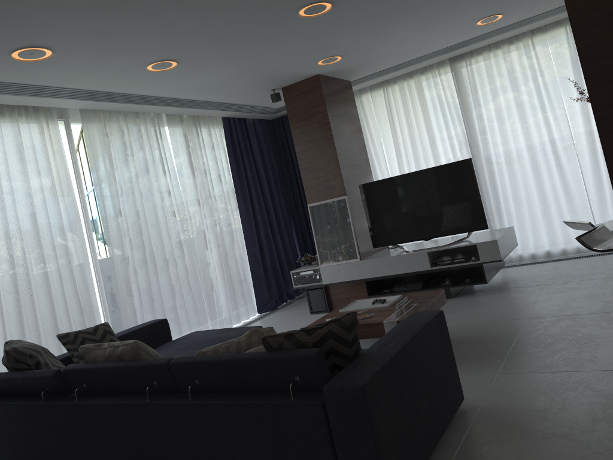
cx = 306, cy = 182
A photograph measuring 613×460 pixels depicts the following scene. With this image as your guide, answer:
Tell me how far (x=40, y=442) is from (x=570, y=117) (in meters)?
5.66

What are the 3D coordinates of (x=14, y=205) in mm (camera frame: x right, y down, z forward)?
(-2410, 185, 4368)

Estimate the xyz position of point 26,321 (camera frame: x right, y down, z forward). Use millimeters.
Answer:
(-2265, 1121, 4279)

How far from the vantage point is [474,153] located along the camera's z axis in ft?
20.9

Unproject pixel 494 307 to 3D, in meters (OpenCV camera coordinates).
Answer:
(1.59, 1.05, 4.45)

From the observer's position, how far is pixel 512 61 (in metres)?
6.09

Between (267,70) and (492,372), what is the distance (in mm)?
3353

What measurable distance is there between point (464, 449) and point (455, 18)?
3749 mm

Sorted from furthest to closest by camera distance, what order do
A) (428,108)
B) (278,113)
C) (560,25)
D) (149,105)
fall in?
(278,113) > (428,108) > (560,25) > (149,105)

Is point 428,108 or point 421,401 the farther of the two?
point 428,108

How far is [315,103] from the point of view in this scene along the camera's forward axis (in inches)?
226

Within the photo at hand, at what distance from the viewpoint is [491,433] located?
2.34 metres

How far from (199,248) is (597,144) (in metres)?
4.53

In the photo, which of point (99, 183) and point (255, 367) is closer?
point (255, 367)

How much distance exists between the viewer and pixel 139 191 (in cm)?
544

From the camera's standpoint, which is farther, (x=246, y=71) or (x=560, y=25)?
(x=560, y=25)

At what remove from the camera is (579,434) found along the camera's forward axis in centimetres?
217

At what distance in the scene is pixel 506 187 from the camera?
20.4 feet

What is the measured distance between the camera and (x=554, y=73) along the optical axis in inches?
231

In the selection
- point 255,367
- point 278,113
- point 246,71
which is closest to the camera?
point 255,367

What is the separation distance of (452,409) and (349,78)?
438cm

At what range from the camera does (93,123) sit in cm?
517

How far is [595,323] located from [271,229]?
444cm
